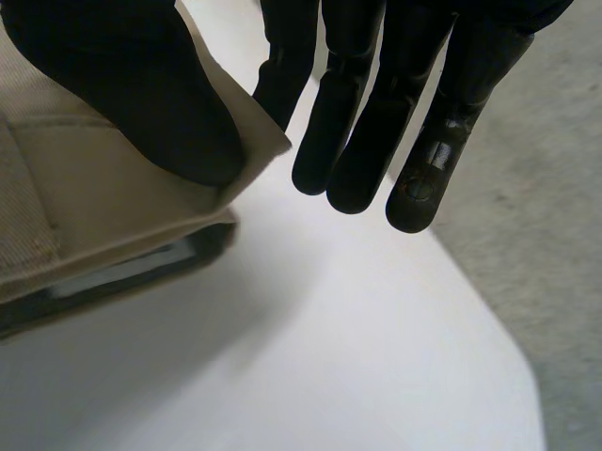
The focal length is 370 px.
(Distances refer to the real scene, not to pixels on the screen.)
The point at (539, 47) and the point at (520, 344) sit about 16.3 inches from each other.
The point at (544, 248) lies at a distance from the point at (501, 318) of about 4.9 inches.
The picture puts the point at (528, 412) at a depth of 18.3 inches.
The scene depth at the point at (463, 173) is 20.9 inches.
